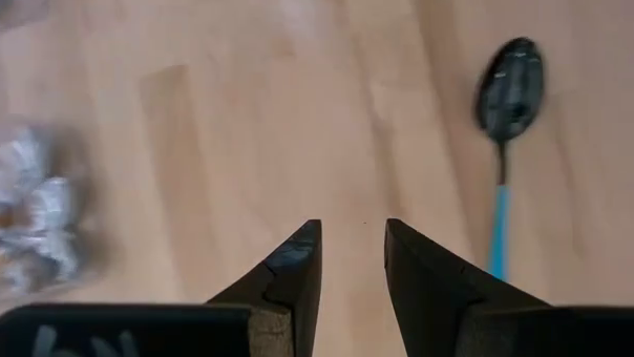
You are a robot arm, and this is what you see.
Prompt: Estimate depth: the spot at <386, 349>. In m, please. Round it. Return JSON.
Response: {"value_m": 0.25}

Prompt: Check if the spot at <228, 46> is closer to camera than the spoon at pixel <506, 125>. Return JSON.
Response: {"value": false}

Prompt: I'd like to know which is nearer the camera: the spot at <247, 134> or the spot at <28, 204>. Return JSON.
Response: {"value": "spot at <247, 134>"}

